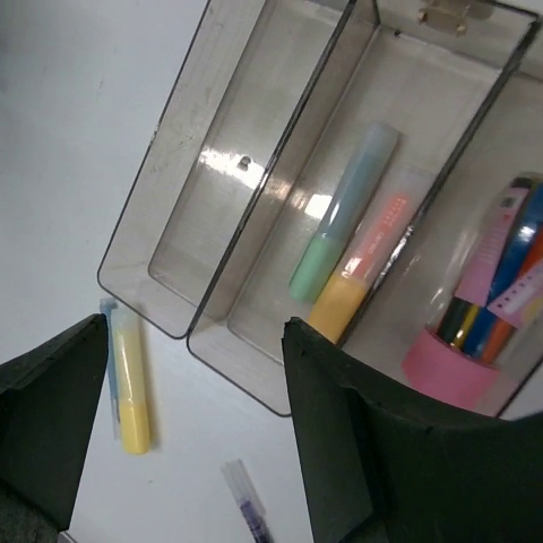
How far should I advance the hand so its fingertips are level with the yellow marker seen at (x=127, y=325)? 11.2cm
left or right of the gripper, the yellow marker seen at (x=127, y=325)? left
Is the blue pen seen at (x=542, y=198) leftward or rightward of the gripper? right
Would the gripper still be short of the blue pen seen at (x=542, y=198) after advancing 4cm in the direction it points? Yes or no? yes
